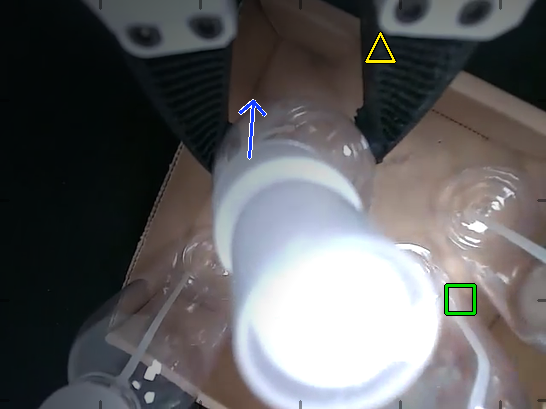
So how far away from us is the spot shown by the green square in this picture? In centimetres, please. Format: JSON {"estimate_cm": 17.6}
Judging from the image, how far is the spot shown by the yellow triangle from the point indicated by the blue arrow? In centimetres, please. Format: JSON {"estimate_cm": 9.3}
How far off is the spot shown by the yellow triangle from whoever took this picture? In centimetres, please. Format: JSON {"estimate_cm": 8.5}
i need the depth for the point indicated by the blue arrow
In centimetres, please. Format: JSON {"estimate_cm": 17.1}
